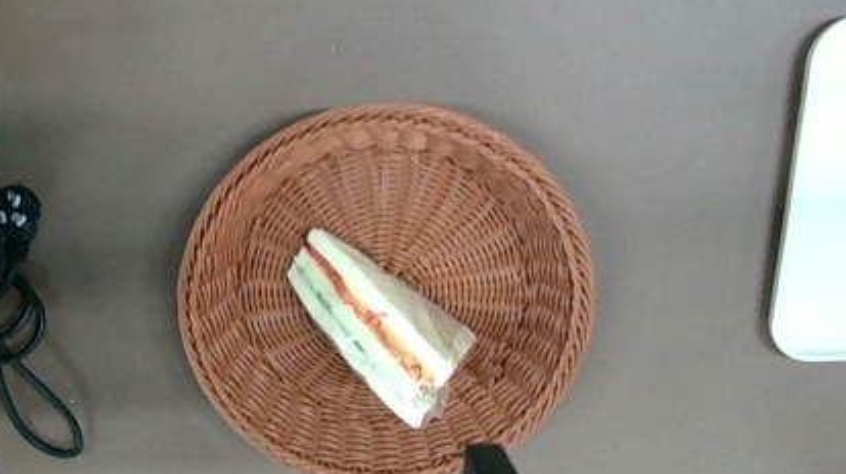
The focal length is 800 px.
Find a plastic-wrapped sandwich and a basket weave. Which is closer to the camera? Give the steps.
Plastic-wrapped sandwich: pixel (395, 336), depth ≈ 51.7 cm
Basket weave: pixel (426, 188), depth ≈ 57.6 cm
Compare the depths: 51.7 < 57.6
Answer: plastic-wrapped sandwich
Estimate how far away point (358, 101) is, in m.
0.574
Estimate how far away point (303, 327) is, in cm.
61.1
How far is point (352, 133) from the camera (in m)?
0.541
